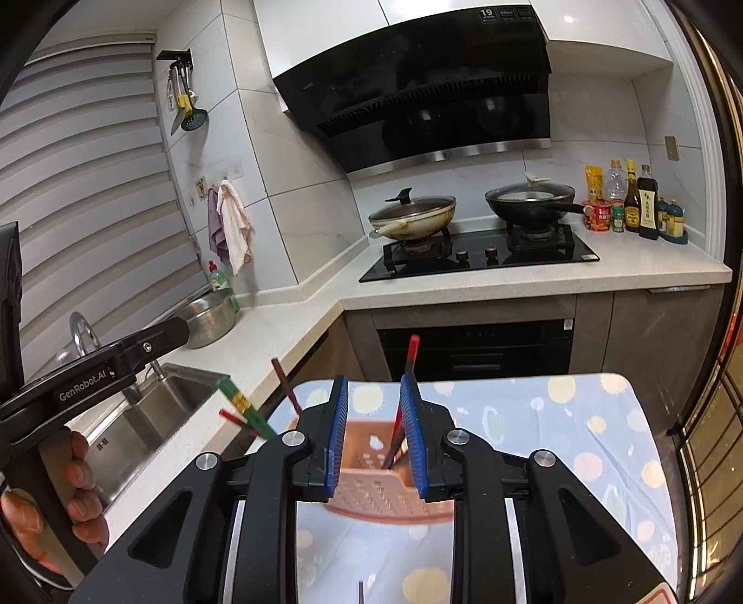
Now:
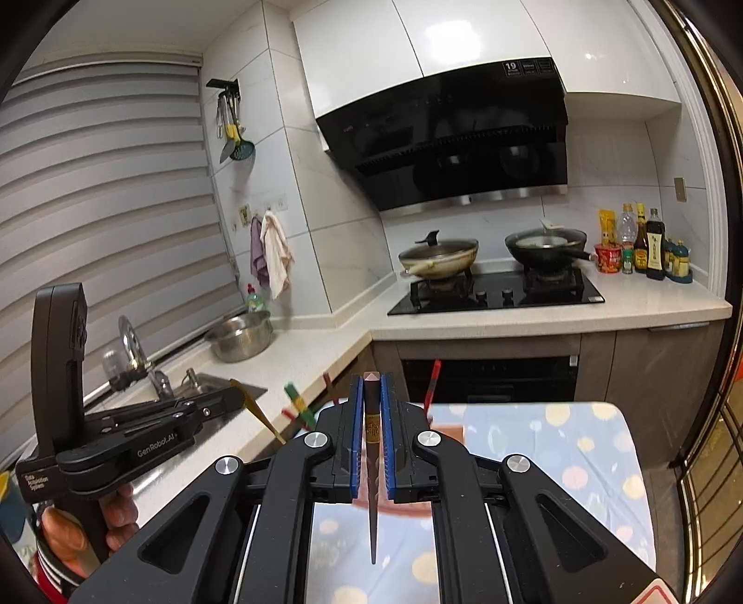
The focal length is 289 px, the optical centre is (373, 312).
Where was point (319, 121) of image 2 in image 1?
[276, 82]
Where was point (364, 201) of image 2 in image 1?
[329, 163]
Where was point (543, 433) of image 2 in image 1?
[546, 412]
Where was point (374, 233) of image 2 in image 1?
[342, 197]
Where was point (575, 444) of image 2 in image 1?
[585, 425]
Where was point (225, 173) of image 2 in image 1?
[180, 147]
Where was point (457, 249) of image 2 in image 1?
[433, 206]
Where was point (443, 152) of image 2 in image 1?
[413, 107]
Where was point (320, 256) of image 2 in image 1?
[281, 223]
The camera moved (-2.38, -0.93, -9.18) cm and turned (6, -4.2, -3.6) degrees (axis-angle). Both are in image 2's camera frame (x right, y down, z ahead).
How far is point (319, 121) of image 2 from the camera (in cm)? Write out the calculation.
In image 1: (276, 82)
Lens distortion: too large to triangulate
Estimated depth ≈ 91.3 cm
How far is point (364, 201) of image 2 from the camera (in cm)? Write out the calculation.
In image 1: (329, 163)
Lens distortion: too large to triangulate
Estimated depth ≈ 127.1 cm
